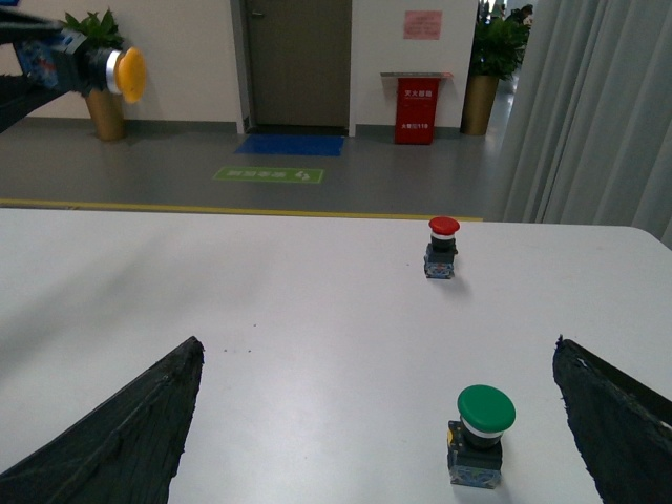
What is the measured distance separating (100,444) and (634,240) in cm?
76.5

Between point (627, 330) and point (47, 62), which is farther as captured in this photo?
point (627, 330)

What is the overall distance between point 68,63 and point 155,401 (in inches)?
14.17

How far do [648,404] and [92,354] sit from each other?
46.8 centimetres

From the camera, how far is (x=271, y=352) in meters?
0.428

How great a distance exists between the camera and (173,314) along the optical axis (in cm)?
47.9

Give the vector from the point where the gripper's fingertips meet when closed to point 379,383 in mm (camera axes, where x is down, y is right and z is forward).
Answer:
(97, 32, 291)

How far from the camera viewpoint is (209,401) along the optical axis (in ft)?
1.219

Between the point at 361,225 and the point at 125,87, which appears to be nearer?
the point at 125,87

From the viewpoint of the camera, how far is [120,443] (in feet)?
0.221

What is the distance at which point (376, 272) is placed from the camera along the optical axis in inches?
21.91

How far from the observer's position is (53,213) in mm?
701

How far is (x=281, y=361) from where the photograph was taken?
0.416 metres

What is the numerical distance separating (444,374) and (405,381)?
0.132 feet

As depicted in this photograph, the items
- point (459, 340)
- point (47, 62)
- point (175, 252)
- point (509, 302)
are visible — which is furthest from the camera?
point (175, 252)

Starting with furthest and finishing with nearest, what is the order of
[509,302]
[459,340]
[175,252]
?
1. [175,252]
2. [509,302]
3. [459,340]

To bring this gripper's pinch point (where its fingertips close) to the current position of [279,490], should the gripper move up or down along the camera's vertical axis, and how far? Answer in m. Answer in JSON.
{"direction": "down", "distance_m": 0.149}

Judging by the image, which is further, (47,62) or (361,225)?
(361,225)

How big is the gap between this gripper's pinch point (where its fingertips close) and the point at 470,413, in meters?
0.203

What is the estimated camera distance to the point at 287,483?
0.308m

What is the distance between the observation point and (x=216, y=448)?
13.05 inches

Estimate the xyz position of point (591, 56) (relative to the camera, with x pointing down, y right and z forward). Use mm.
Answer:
(-512, 649, 1053)

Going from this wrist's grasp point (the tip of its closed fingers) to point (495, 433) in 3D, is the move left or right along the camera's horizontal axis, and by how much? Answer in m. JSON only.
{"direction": "right", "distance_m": 0.093}

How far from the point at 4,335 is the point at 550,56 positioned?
1.392m

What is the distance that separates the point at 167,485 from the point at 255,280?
46.1 centimetres

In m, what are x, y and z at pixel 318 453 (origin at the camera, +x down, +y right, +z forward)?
(0.156, -0.014, 0.330)

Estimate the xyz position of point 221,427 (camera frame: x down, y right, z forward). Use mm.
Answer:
(143, -97, 348)
